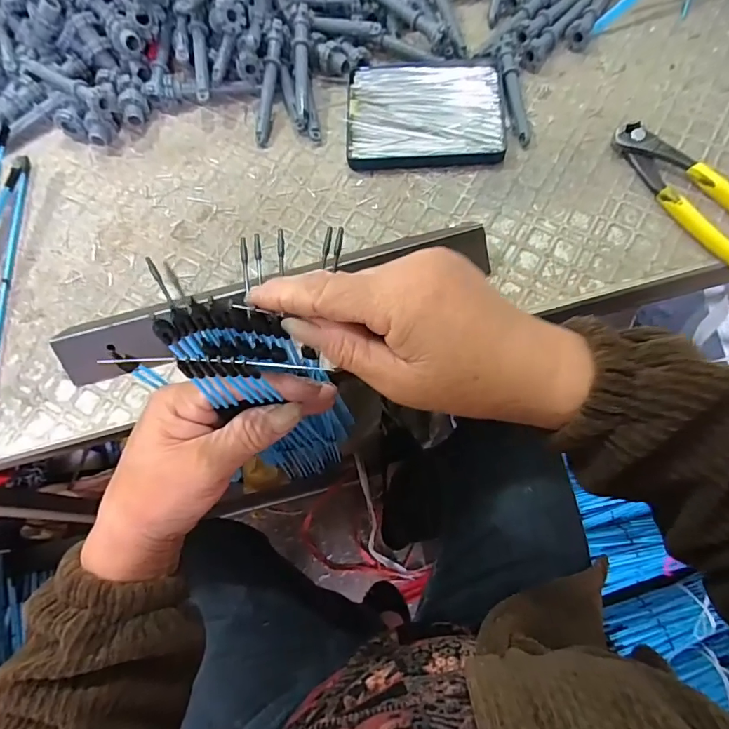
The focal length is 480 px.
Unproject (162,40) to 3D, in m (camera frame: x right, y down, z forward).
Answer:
(-0.174, -0.277, 0.460)

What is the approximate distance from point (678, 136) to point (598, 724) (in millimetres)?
426

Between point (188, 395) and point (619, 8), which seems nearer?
point (188, 395)

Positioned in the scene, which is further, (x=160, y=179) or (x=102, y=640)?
(x=160, y=179)

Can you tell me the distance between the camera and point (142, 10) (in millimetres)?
434

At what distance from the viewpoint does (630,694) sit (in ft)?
0.66

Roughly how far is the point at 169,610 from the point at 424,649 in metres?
0.19

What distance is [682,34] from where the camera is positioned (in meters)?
0.45

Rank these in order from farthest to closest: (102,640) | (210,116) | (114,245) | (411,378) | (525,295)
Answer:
(210,116) > (114,245) > (525,295) > (102,640) > (411,378)

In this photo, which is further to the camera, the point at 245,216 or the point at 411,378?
the point at 245,216

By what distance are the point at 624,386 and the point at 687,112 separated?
1.115 ft

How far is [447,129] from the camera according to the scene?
41.6 centimetres

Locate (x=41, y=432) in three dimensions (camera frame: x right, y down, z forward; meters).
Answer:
(-0.231, 0.052, 0.354)

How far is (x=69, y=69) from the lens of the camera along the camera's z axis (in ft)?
1.53

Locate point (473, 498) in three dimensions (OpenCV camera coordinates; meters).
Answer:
(0.121, 0.150, 0.511)

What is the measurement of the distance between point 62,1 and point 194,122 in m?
0.14

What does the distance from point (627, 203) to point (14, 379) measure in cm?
48.3

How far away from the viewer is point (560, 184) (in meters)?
0.39

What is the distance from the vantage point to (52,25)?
0.45 m

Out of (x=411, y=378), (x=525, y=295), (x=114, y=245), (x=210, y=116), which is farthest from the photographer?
(x=210, y=116)

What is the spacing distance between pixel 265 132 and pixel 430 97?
142 millimetres

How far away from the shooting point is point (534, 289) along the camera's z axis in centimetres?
35.9

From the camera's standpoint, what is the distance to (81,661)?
0.22 metres
